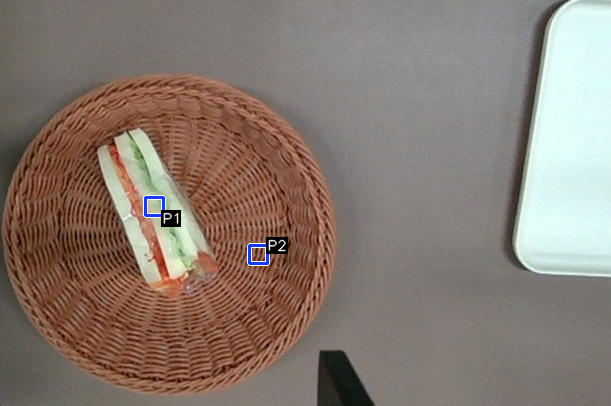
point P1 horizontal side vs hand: Left
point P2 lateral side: Right
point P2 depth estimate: 53.0 centimeters
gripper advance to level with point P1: 27.4 centimeters
